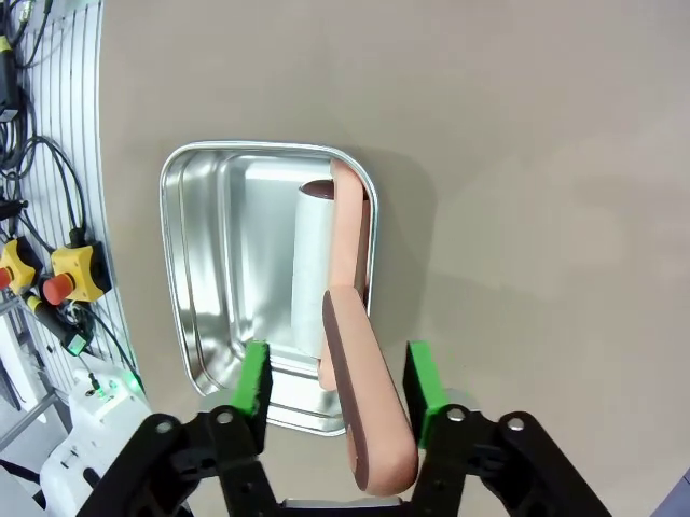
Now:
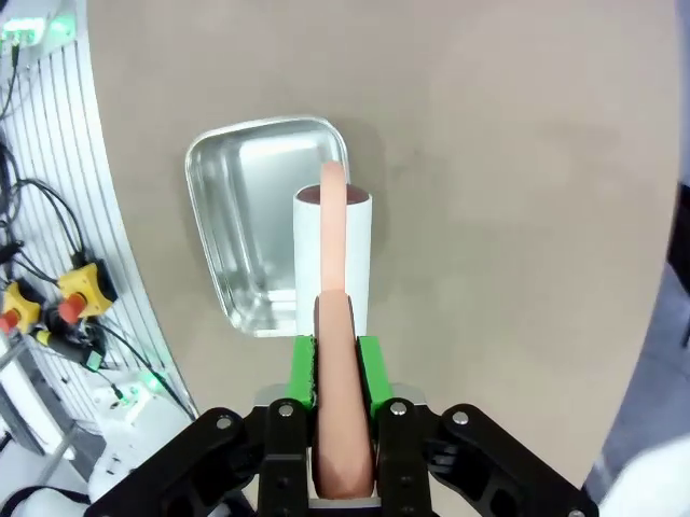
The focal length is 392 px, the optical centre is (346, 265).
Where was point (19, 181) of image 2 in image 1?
[35, 137]
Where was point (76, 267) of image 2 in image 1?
[72, 245]
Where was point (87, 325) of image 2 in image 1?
[76, 307]
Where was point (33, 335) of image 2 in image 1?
[25, 298]
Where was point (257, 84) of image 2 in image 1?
[281, 83]
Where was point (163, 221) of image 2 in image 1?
[145, 232]
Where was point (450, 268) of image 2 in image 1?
[484, 378]
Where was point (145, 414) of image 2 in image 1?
[116, 413]
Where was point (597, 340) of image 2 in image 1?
[627, 480]
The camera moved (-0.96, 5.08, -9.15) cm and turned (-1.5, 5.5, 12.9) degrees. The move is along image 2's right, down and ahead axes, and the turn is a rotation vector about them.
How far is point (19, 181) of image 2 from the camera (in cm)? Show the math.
Match in image 1: (35, 137)
Lens distortion: too large to triangulate
Estimated depth ~ 50.0 cm
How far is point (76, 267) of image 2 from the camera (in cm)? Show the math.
Match in image 1: (72, 245)
Lens distortion: too large to triangulate
Estimated depth ~ 53.7 cm
